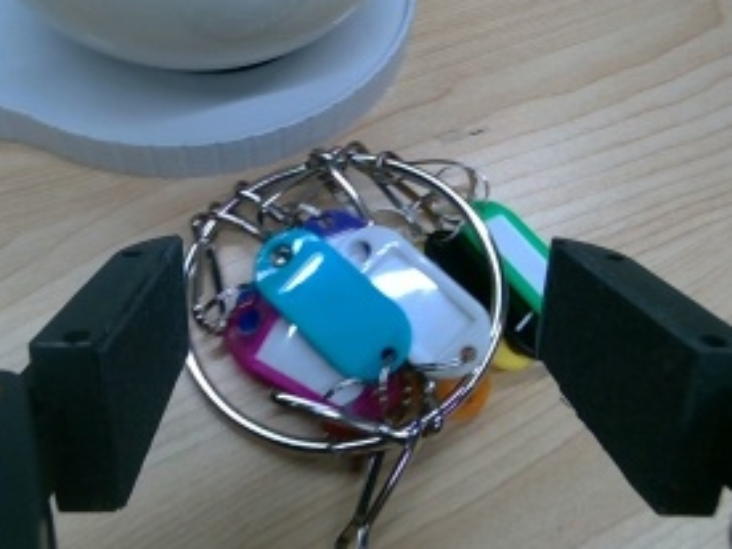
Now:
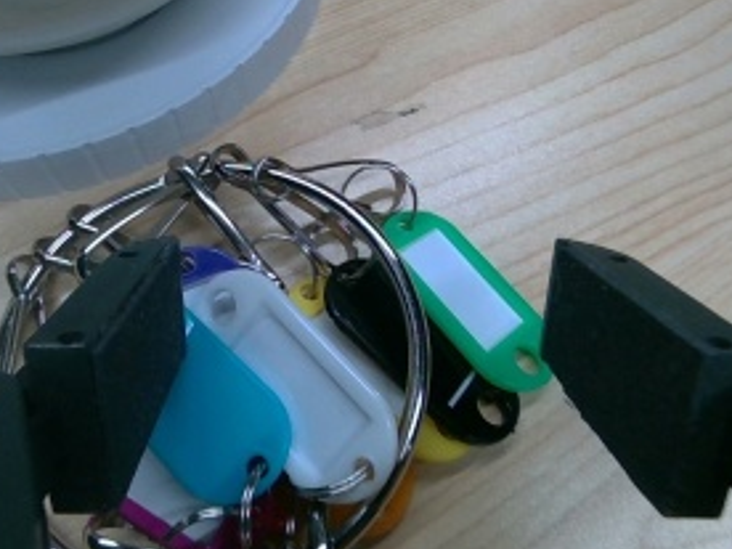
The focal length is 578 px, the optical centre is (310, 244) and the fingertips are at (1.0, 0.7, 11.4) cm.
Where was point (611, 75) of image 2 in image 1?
[630, 114]
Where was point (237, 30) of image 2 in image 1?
[354, 64]
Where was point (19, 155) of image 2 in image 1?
[201, 142]
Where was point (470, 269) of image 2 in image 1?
[527, 244]
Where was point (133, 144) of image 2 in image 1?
[279, 141]
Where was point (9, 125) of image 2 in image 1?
[192, 121]
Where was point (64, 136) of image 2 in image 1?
[233, 131]
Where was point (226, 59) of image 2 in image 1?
[347, 84]
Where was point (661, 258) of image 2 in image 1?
[668, 246]
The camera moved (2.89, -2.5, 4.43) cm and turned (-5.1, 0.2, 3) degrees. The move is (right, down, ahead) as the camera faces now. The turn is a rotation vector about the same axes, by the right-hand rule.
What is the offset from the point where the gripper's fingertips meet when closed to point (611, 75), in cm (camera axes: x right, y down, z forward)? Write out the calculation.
In image 1: (630, 114)
Lens distortion: small
With the camera's turn undone = (630, 114) rotated by (5.1, -0.2, -3) degrees = (627, 42)
Disparity in y = 42 − 75 = -33 px
Pixels from centre = 42 − 244 = -202 px
Depth = (focal length × move down − pixels from centre × move ahead) / disparity = (578 × (-2.5) − (-202) × 4.43) / (-33) = (-1445 − (-894.86)) / (-33) = -550.14 / (-33) = 16.7 cm
Right of the camera = (x − centre x) × depth / focal length = (611 − 310) × 16.7 / 578 = 8.7 cm
Down from the camera = (y − centre y) × depth / focal length = (75 − 244) × 16.7 / 578 = -4.9 cm
From the fingertips = (right, down, depth) − fingertips = (8.7, -4.9, 16.7) − (1.0, 0.7, 11.4) = (7.7, -5.6, 5.3) cm
Would closing now pinch that exact spot? no
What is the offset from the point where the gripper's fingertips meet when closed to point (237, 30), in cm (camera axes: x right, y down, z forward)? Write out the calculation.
In image 1: (354, 64)
Lens distortion: small
With the camera's turn undone = (354, 64) rotated by (5.1, -0.2, -3) degrees = (342, 4)
Disparity in x = 342 − 237 = 105 px
Pixels from centre = 342 − 310 = 32 px
Depth = (focal length × move right − pixels from centre × move ahead) / disparity = (578 × 2.89 − 32 × 4.43) / 105 = (1670.42 − 141.76) / 105 = 1528.66 / 105 = 14.6 cm
Right of the camera = (x − centre x) × depth / focal length = (237 − 310) × 14.6 / 578 = -1.8 cm
Down from the camera = (y − centre y) × depth / focal length = (30 − 244) × 14.6 / 578 = -5.4 cm
From the fingertips = (right, down, depth) − fingertips = (-1.8, -5.4, 14.6) − (1.0, 0.7, 11.4) = (-2.8, -6.1, 3.2) cm
Would closing now pinch that exact spot? no
